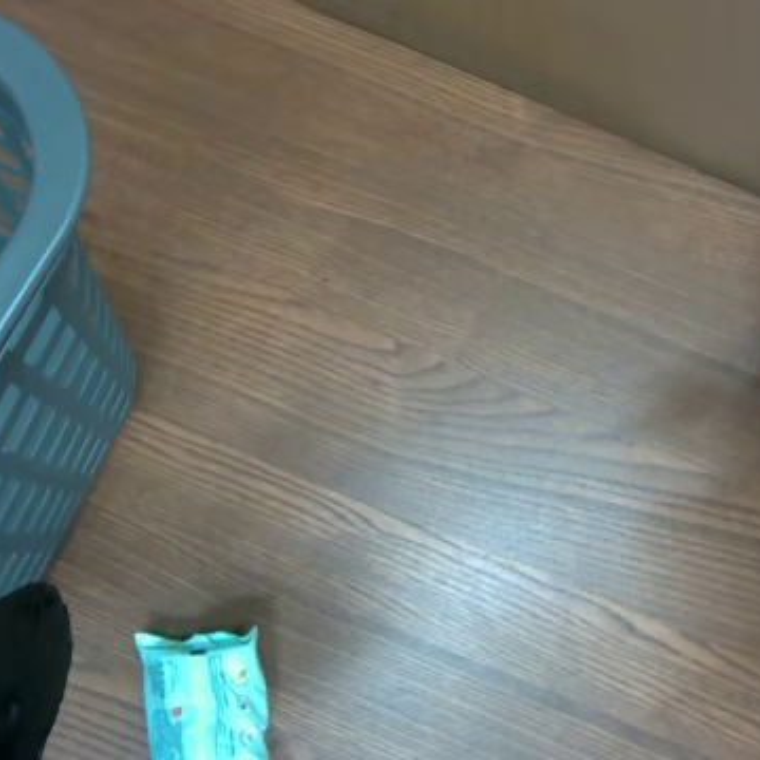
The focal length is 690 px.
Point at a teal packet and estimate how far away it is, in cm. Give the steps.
Pixel: (203, 672)
Edges: (146, 698), (266, 694)
Size in the image = sqrt((266 - 146)**2 + (698 - 694)**2) = 120 px
True size ~ 7.2 cm
Distance = focal length * true size / size in the image = 690 * 7.2 / 120 = 41.4 cm
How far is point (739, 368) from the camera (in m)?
0.553
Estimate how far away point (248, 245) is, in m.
0.527
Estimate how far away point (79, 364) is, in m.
0.332
